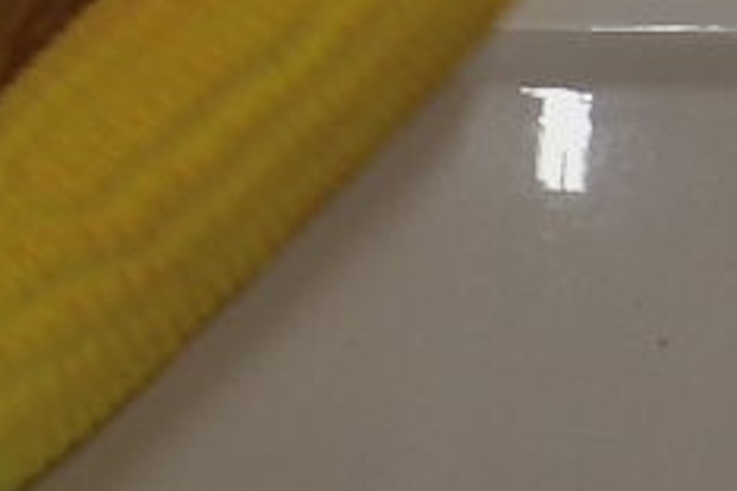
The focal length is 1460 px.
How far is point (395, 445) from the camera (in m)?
0.195
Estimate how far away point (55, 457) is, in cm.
16.9
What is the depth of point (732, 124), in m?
0.230
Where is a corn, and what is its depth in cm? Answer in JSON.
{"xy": [228, 83], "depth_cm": 16.7}
